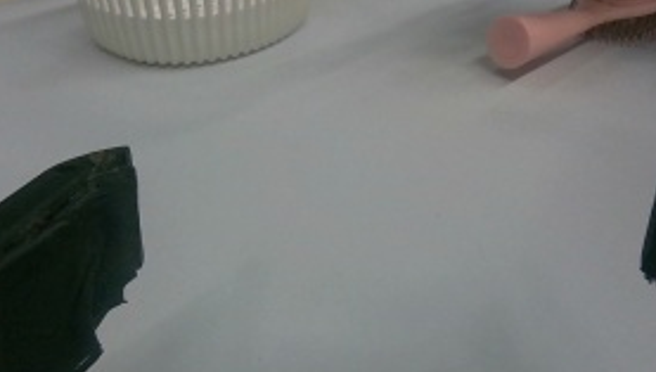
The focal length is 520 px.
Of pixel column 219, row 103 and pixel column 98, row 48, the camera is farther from pixel column 98, row 48.
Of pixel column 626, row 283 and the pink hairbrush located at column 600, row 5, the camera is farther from the pink hairbrush located at column 600, row 5.
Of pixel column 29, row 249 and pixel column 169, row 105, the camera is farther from pixel column 169, row 105.
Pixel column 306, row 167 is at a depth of 235 millimeters.
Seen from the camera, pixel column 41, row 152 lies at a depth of 238 millimeters.
